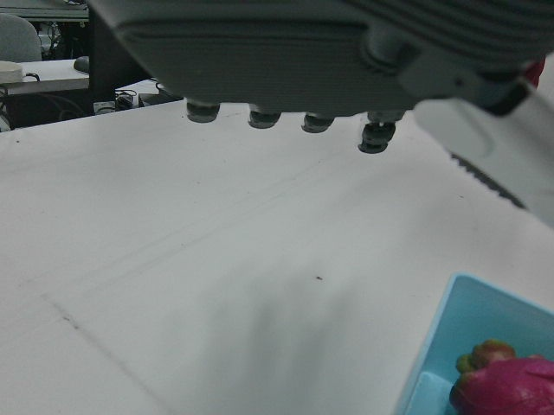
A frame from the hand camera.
The additional distance from the camera to the spot at pixel column 251, row 216, beyond the spot at pixel column 542, row 30, is 456 millimeters.
Going straight from the spot at pixel column 37, row 207 to the spot at pixel column 124, row 215 covers 97 millimeters.
Checking the spot at pixel column 46, row 389 against the spot at pixel column 450, row 245, the one with less depth is the spot at pixel column 46, row 389.
